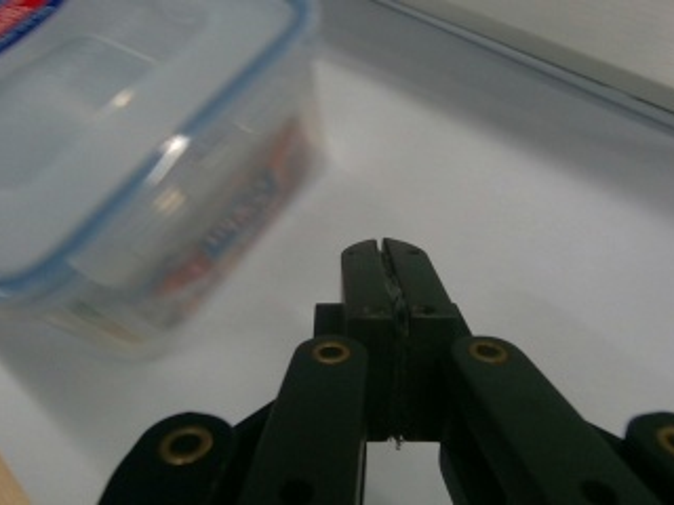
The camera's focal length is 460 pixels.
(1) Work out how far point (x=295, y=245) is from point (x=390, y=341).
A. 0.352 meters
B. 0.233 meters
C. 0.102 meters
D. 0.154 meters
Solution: C. 0.102 meters
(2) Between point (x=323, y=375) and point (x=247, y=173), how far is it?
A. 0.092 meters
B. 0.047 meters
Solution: A. 0.092 meters
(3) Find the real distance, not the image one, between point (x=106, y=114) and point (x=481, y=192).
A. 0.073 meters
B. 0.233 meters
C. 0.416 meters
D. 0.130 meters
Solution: D. 0.130 meters
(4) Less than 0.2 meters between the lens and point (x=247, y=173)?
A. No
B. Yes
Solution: B. Yes
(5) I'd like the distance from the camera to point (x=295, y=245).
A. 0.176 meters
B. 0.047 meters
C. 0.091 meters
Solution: A. 0.176 meters
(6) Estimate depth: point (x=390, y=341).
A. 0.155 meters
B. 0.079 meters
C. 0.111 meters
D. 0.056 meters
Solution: B. 0.079 meters
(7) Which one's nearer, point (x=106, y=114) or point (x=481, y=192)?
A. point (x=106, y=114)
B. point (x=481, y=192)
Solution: A. point (x=106, y=114)
